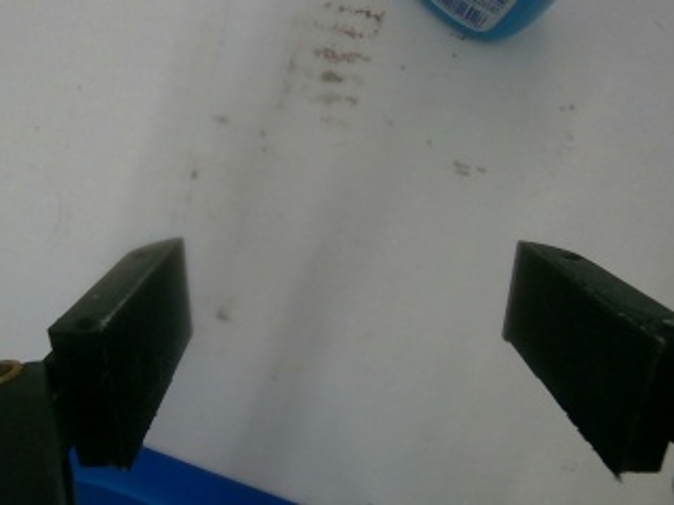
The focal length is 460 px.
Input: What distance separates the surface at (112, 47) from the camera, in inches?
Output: 9.2 in.
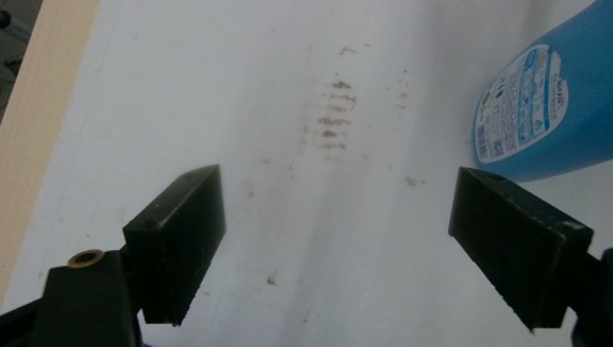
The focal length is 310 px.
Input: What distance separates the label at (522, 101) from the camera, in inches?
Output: 7.4 in.
